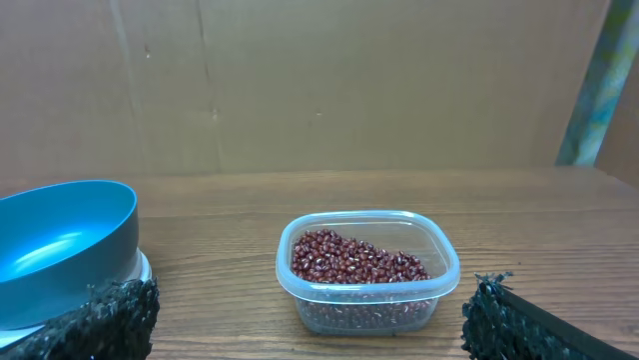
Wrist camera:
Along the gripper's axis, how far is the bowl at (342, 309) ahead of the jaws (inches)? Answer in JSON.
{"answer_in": 5.0}
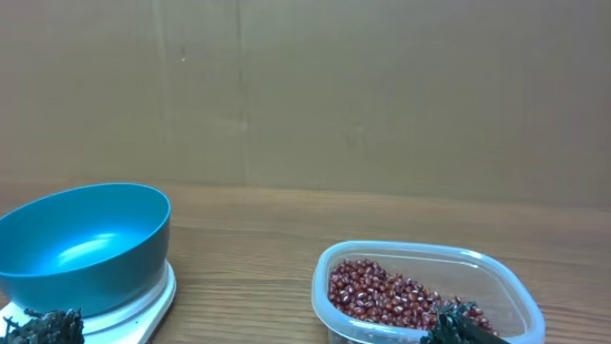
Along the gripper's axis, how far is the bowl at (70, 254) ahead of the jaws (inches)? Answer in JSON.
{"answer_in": 10.0}
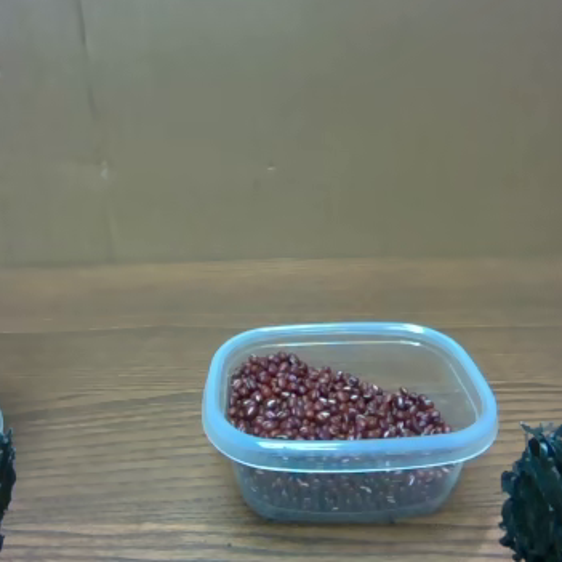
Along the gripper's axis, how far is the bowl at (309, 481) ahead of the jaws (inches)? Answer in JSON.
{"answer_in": 4.9}
